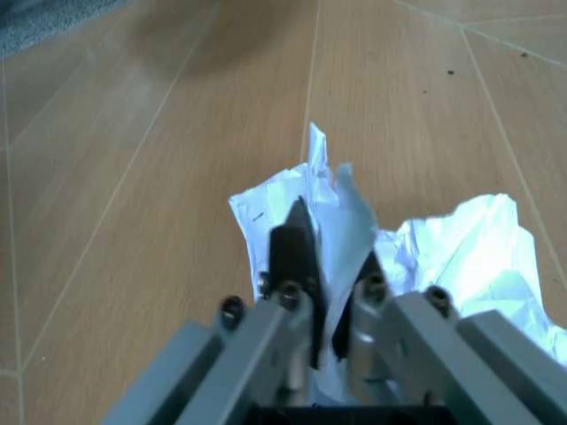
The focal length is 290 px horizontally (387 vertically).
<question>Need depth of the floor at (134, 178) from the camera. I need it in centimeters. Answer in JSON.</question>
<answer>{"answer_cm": 23.7}</answer>
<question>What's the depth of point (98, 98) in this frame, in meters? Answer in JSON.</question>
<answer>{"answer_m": 0.306}</answer>
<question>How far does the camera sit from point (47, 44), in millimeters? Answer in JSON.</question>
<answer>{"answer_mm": 396}</answer>
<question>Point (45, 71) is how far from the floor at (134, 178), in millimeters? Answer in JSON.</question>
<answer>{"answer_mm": 237}</answer>
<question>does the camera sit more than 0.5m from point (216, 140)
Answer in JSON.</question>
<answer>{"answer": false}</answer>
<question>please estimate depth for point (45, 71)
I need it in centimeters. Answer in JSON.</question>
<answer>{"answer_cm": 35.6}</answer>
